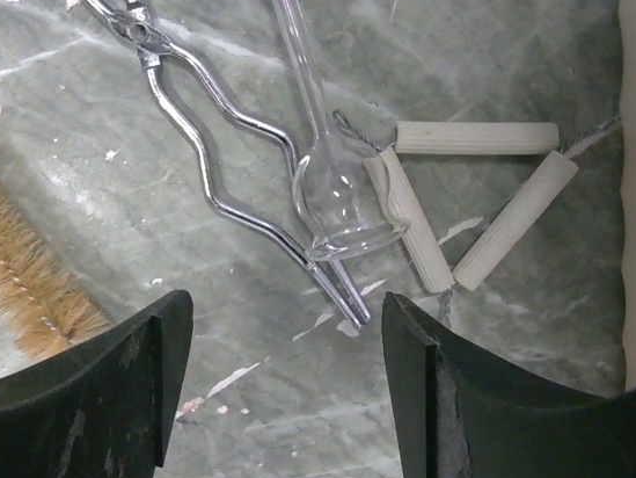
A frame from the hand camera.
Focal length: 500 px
The estimated depth of pixel (321, 253) from the camera is 183 millimeters.
Pixel (556, 62) is at a depth of 170 millimeters.
Seen from the camera, pixel (31, 231) lies at a depth of 167 millimeters.
The camera's distance to pixel (368, 175) comes out to 174 millimeters.
Pixel (362, 113) is at a depth of 170 millimeters.
Measured point to point, pixel (368, 175) and pixel (556, 62) are 73 millimeters apart.
Pixel (466, 157) is at a depth of 178 millimeters.
